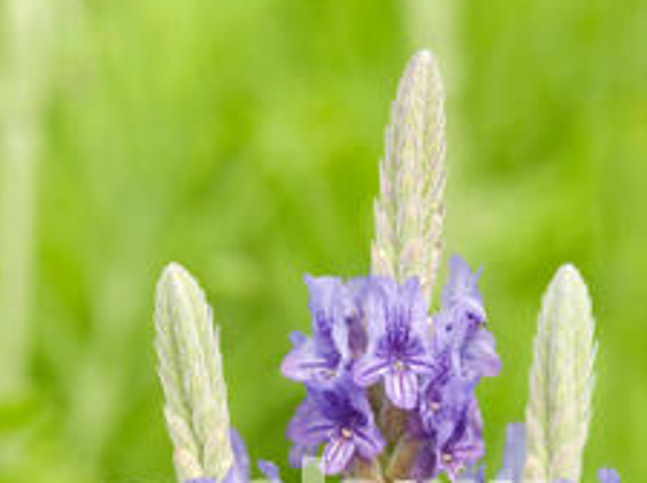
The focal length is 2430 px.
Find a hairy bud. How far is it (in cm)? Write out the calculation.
Pixel: (412, 179)
Endpoints: (404, 280), (424, 50)
Size in the image = √((424 - 404)² + (280 - 50)²) = 231 px
Real size ≈ 1.8 cm
Depth = focal length × real size / size in the image = 2430 × 1.8 / 231 = 18.9 cm
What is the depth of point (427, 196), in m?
0.187
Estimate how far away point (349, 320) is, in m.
0.195
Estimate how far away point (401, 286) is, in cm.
18.8
